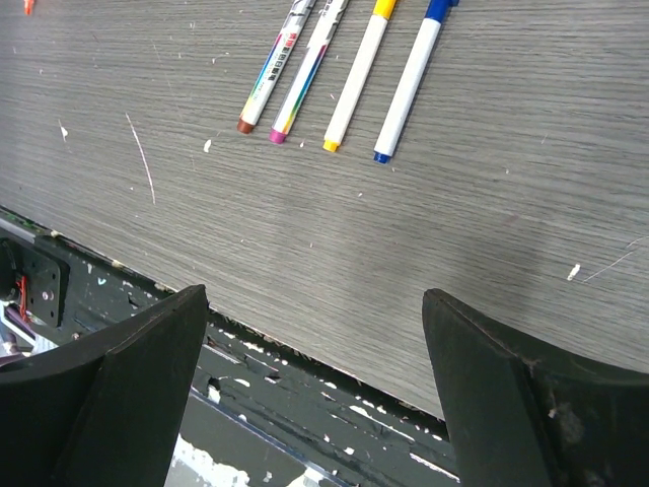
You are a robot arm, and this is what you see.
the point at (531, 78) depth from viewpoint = 17.8 cm
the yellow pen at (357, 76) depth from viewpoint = 21.2 cm
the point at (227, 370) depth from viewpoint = 29.2 cm
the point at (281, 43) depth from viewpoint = 23.2 cm
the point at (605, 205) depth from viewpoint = 16.9 cm
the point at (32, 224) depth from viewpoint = 42.3 cm
